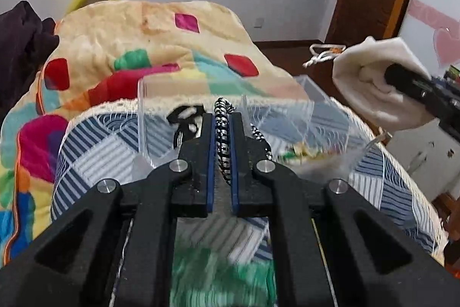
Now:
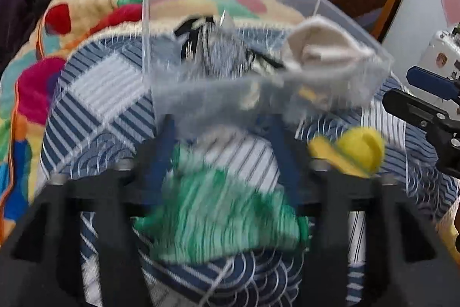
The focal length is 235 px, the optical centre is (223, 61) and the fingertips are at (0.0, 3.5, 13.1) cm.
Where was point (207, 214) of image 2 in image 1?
[194, 283]
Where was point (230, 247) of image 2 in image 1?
[212, 305]
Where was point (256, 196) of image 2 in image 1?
[234, 268]
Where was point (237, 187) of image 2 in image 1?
[218, 261]
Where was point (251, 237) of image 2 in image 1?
[229, 298]
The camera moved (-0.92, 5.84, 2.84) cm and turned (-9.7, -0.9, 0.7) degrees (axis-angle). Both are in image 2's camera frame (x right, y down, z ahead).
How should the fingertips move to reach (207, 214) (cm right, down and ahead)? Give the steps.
Match in image 1: (194, 283)
Lens distortion: too large to triangulate
Depth by eye ≈ 12.6 cm
Right of the camera ≈ -1.0 cm
Down from the camera ≈ 9.8 cm
From the fingertips = (right, down, depth) - fingertips = (-1.0, 9.8, 12.6) - (0.0, 3.5, 13.1) = (-1.0, 6.3, -0.5) cm
Is that point where the fingertips would close? no
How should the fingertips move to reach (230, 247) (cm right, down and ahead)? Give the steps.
Match in image 1: (212, 305)
Lens distortion: too large to triangulate
Depth by eye ≈ 11.1 cm
Right of the camera ≈ 0.4 cm
Down from the camera ≈ 11.5 cm
From the fingertips = (right, down, depth) - fingertips = (0.4, 11.5, 11.1) - (0.0, 3.5, 13.1) = (0.4, 8.0, -2.0) cm
Is that point where the fingertips would close? no
